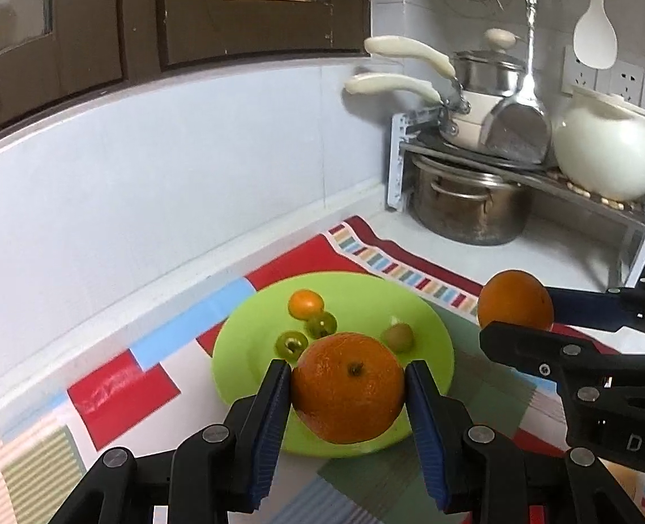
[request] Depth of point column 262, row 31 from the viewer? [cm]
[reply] about 37.0 cm
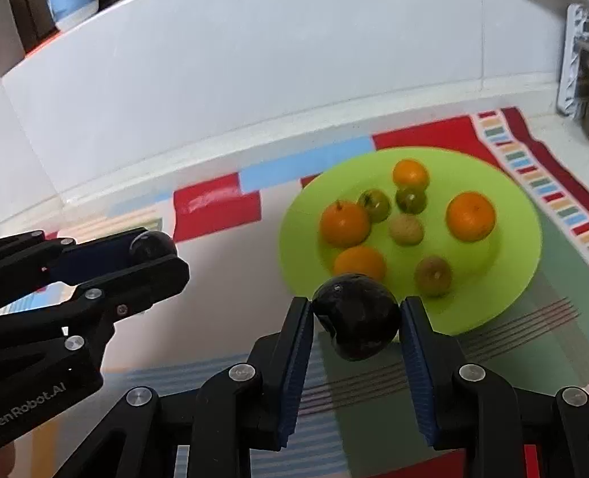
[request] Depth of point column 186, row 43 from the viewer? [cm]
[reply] about 31.0 cm
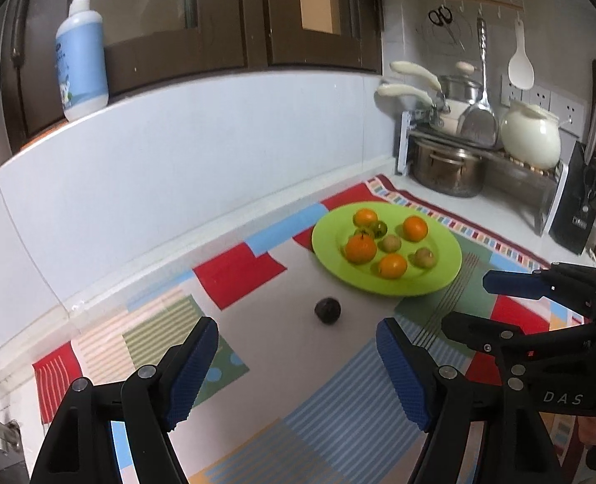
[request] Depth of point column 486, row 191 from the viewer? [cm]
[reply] about 53.8 cm
